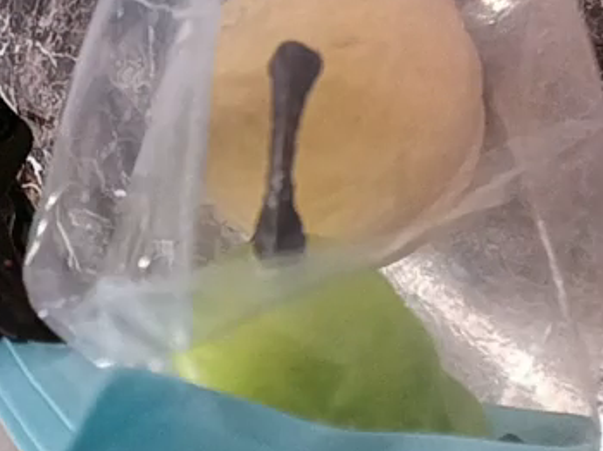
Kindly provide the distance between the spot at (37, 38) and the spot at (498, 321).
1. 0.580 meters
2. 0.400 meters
2
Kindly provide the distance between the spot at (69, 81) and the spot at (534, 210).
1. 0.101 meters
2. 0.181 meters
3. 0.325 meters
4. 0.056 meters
3
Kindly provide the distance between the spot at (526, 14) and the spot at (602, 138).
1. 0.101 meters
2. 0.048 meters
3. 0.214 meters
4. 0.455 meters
2
